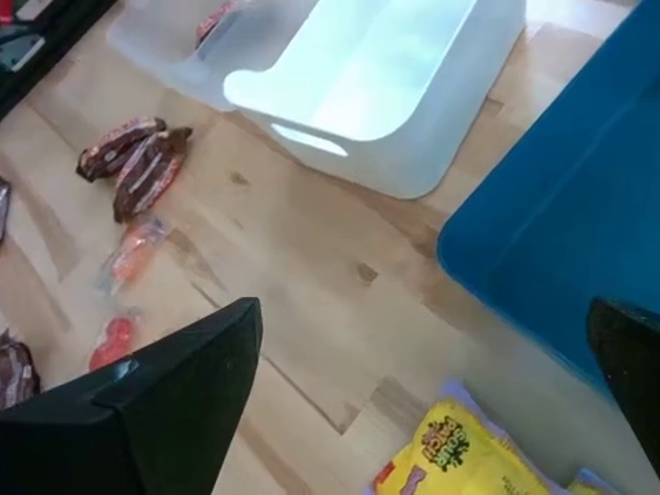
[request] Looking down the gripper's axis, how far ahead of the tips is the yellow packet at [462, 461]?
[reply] 0.068 m.
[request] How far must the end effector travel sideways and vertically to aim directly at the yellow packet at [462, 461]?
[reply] Right by 0.021 m, down by 0.116 m.
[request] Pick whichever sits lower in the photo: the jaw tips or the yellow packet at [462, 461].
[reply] The yellow packet at [462, 461].
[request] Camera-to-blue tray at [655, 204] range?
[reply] 0.242 m.
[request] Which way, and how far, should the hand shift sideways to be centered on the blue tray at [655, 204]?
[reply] Right by 0.129 m.
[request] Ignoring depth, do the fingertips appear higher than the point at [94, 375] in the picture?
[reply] Yes.
